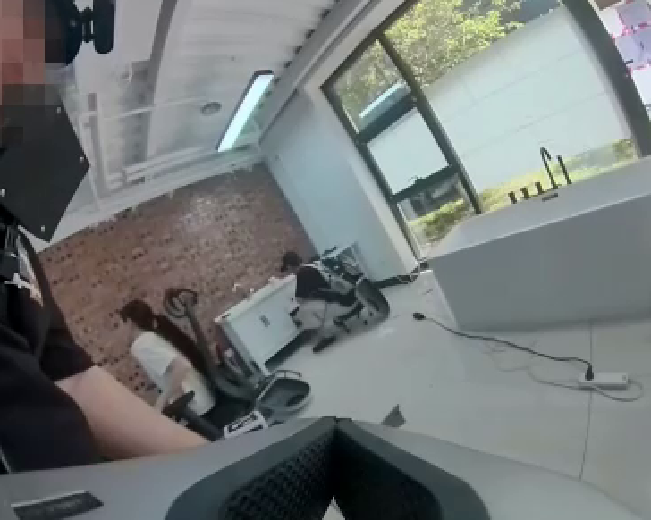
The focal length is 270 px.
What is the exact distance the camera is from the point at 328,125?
492.9cm

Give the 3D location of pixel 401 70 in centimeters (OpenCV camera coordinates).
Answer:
(125.7, -318.0, 393.2)

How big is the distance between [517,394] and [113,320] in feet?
18.367

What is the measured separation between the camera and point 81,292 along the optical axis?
3.681 m

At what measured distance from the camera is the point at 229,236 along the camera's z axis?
5587mm

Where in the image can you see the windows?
(535, 74)

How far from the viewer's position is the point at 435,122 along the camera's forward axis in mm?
3981

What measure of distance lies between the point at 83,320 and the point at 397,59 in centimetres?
690.5

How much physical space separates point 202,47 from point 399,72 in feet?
10.064

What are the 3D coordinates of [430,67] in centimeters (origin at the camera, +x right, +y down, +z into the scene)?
(165.8, -311.2, 367.5)

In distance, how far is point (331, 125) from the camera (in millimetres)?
4977

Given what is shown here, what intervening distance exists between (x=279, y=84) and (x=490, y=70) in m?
3.765

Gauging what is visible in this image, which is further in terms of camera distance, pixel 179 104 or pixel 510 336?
pixel 179 104

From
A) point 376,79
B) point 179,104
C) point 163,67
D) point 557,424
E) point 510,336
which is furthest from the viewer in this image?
point 376,79

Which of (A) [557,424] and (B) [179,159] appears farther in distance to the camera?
(B) [179,159]

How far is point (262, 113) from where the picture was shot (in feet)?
18.102

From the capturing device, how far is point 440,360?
95.19 inches

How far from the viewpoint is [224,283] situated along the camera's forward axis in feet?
17.318
